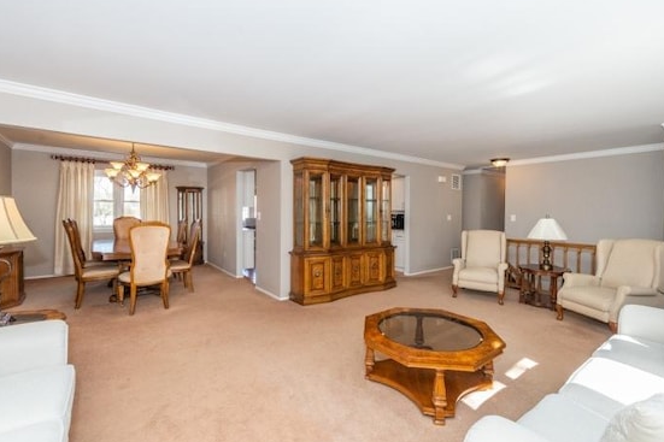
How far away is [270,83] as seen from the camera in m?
2.63

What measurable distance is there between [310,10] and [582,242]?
19.3 feet

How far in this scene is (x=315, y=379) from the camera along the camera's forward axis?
8.04 feet

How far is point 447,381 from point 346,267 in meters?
2.52

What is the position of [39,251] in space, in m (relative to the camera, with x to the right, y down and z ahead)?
(-5.23, 0.53, 5.97)

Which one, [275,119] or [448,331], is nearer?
[448,331]

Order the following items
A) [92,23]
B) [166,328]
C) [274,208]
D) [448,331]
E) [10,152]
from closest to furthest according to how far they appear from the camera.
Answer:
[92,23], [448,331], [166,328], [274,208], [10,152]

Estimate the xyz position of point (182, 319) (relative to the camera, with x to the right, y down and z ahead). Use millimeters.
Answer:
(-1704, 1127, 3783)

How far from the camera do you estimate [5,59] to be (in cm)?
231

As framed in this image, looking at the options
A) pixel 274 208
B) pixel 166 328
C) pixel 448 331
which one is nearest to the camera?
pixel 448 331

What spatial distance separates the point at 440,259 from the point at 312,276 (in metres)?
3.51

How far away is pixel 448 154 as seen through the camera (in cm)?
571

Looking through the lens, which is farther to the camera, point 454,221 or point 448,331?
point 454,221

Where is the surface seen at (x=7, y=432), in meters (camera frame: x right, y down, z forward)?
(-1.20, 0.79, 1.26)

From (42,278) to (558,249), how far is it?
8992mm

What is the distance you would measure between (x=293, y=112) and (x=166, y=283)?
2.76 meters

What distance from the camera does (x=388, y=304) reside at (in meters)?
4.40

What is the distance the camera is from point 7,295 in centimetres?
421

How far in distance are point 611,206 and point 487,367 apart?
4.49 m

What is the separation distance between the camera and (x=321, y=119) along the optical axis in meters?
3.67

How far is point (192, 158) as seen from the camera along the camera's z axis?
6960 millimetres

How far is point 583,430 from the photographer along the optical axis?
126cm

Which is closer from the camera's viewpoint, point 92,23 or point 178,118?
point 92,23
